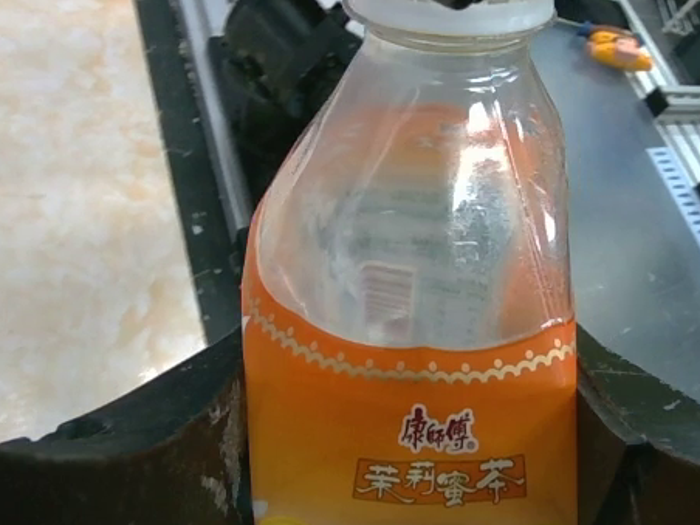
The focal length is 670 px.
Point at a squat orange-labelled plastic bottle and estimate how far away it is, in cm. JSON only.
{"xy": [414, 254], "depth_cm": 9.1}
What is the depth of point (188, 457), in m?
0.07
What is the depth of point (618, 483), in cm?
7.6
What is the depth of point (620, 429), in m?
0.08
